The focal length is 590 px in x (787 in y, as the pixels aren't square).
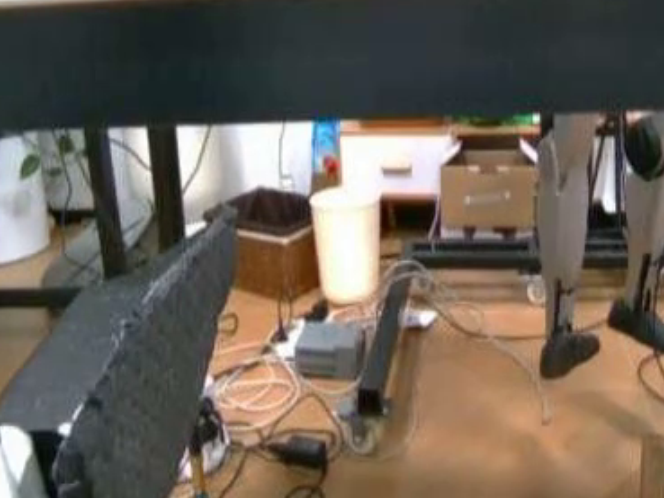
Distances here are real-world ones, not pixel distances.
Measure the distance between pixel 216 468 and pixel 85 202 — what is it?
209.6cm

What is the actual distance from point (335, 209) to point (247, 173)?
1030 mm

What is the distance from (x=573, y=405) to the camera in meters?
1.460

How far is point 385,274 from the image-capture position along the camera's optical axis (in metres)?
2.190

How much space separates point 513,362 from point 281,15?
5.118 ft

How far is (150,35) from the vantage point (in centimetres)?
25.4

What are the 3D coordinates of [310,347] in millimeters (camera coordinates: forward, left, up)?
(1707, 53, -212)

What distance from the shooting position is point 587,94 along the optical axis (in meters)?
0.216

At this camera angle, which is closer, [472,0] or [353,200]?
[472,0]

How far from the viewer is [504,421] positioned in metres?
1.440

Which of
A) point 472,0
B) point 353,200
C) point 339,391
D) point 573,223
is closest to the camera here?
point 472,0

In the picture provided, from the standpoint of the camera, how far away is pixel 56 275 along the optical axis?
7.531 ft

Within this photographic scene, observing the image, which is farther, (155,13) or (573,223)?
(573,223)

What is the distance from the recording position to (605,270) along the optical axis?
195.1cm

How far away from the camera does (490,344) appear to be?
5.779 ft

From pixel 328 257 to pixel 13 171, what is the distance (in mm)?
1515

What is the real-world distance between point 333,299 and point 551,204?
42.50 inches

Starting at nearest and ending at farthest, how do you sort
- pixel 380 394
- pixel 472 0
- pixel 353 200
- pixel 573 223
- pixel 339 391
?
pixel 472 0
pixel 573 223
pixel 380 394
pixel 339 391
pixel 353 200

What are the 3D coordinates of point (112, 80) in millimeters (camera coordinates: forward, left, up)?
(269, 94, 55)

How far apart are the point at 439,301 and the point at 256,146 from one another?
1.238 m

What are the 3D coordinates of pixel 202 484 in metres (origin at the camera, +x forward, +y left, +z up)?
(1.329, 0.272, -0.382)

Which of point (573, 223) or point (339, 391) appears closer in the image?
point (573, 223)

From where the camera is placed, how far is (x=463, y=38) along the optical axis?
21.9 centimetres
